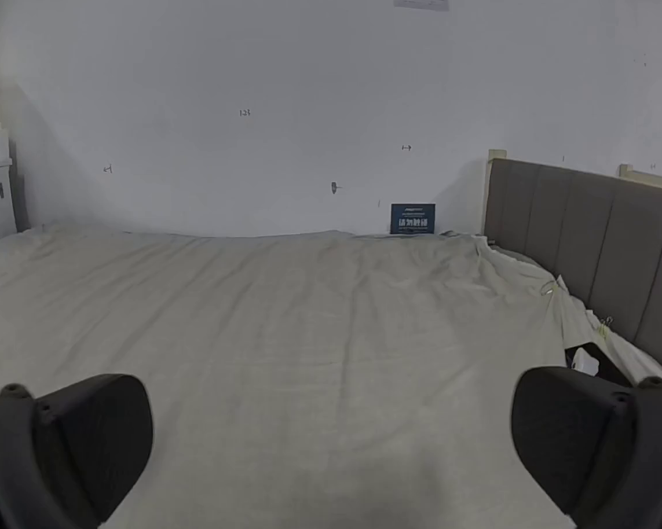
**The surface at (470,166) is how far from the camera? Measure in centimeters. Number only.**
115.9

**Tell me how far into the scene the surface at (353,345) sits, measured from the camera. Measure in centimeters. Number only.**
56.8

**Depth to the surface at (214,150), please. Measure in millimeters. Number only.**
1143

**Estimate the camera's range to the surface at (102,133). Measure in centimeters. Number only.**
110.7

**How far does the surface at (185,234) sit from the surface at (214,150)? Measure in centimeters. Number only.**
36.3

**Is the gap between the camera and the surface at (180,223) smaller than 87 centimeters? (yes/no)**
no

